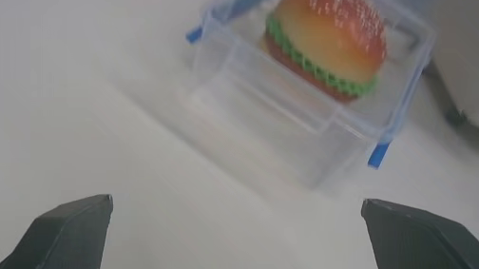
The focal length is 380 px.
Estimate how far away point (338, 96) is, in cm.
28.9
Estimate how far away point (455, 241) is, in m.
0.070
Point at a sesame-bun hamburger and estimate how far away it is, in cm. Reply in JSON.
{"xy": [325, 33], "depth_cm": 28.1}
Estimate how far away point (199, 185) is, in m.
0.259
